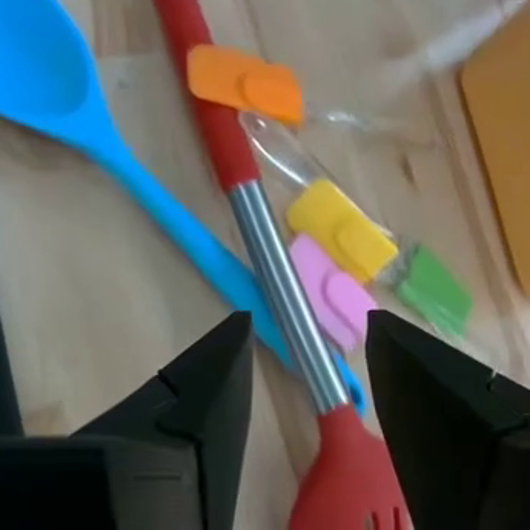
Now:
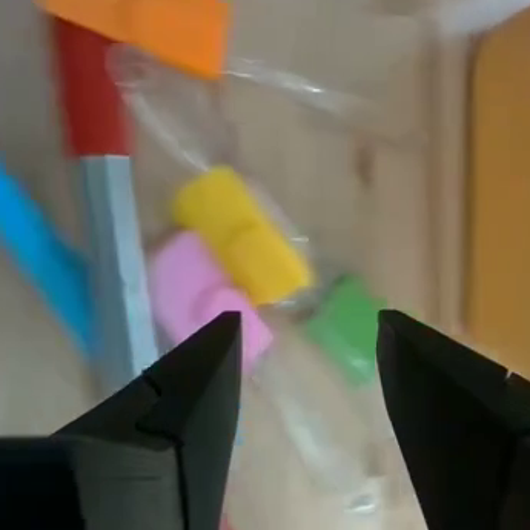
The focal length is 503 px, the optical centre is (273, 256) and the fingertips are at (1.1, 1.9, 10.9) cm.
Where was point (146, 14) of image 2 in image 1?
[252, 88]
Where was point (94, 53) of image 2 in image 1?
[230, 117]
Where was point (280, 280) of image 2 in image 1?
[376, 257]
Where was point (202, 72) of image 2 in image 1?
[292, 119]
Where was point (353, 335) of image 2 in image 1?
[433, 291]
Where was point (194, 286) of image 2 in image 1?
[318, 273]
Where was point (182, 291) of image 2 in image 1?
[311, 277]
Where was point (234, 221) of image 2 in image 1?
[334, 219]
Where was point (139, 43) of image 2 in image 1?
[253, 108]
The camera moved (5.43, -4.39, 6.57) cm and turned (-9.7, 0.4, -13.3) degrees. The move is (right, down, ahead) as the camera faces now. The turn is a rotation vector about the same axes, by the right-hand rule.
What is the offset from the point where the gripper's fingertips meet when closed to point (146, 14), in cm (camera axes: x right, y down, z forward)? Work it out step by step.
Same point in image 1: (252, 88)
Lens distortion: small
With the camera's turn undone = (252, 88) rotated by (9.7, -0.4, 13.3) degrees = (299, -13)
Disparity in x = 299 − 146 = 153 px
Pixels from centre = 299 − 273 = 26 px
Depth = (focal length × move right − pixels from centre × move ahead) ÷ disparity = (503 × 5.43 − 26 × 6.57) ÷ 153 = (2731.29 − 170.82) ÷ 153 = 2560.47 ÷ 153 = 16.7 cm
Right of the camera = (x − centre x) × depth ÷ focal length = (146 − 273) × 16.7 ÷ 503 = -4.2 cm
Down from the camera = (y − centre y) × depth ÷ focal length = (14 − 256) × 16.7 ÷ 503 = -8.0 cm
From the fingertips = (right, down, depth) − fingertips = (-4.2, -8.0, 16.7) − (1.1, 1.9, 10.9) = (-5.3, -9.9, 5.8) cm
Between the fingers? no
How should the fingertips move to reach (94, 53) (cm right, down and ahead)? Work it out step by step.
Same point in image 1: (230, 117)
Lens distortion: small
With the camera's turn undone = (230, 117) rotated by (9.7, -0.4, 13.3) degrees = (269, 13)
Disparity in x = 269 − 94 = 175 px
Pixels from centre = 269 − 273 = -4 px
Depth = (focal length × move right − pixels from centre × move ahead) ÷ disparity = (503 × 5.43 − (-4) × 6.57) ÷ 175 = (2731.29 − (-26.28)) ÷ 175 = 2757.57 ÷ 175 = 15.8 cm
Right of the camera = (x − centre x) × depth ÷ focal length = (94 − 273) × 15.8 ÷ 503 = -5.6 cm
Down from the camera = (y − centre y) × depth ÷ focal length = (53 − 256) × 15.8 ÷ 503 = -6.4 cm
From the fingertips = (right, down, depth) − fingertips = (-5.6, -6.4, 15.8) − (1.1, 1.9, 10.9) = (-6.7, -8.3, 4.9) cm
Between the fingers? no
